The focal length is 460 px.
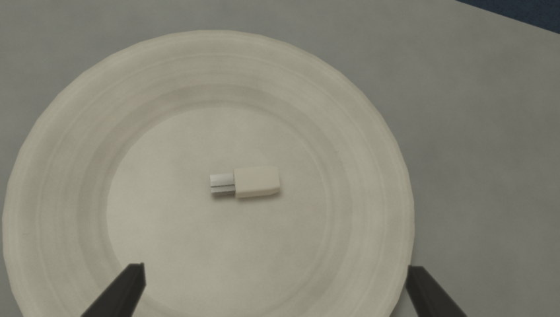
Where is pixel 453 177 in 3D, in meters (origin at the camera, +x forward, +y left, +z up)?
(0.321, -0.121, -0.014)

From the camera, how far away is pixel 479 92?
0.353 meters

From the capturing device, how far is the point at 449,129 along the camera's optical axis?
1.104ft

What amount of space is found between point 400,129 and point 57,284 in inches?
9.44

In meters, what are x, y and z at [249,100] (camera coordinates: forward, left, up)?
(0.320, 0.021, 0.041)

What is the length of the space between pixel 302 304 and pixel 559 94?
26.3 cm

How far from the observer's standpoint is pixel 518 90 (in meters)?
0.358

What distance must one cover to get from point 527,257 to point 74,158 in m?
0.297

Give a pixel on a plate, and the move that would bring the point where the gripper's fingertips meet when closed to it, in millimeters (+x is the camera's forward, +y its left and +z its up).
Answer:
(160, 209), offset (147, 73, 4)

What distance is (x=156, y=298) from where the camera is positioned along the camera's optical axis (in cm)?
26.4

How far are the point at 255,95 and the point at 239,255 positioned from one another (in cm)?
11.1

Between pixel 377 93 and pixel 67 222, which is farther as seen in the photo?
pixel 377 93

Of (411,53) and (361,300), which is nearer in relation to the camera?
(361,300)

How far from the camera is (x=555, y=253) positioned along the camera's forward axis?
1.008 ft

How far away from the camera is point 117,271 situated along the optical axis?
0.874ft

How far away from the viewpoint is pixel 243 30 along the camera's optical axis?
35.1 centimetres

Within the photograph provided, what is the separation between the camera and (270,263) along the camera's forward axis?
0.279m

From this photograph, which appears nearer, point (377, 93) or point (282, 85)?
point (282, 85)
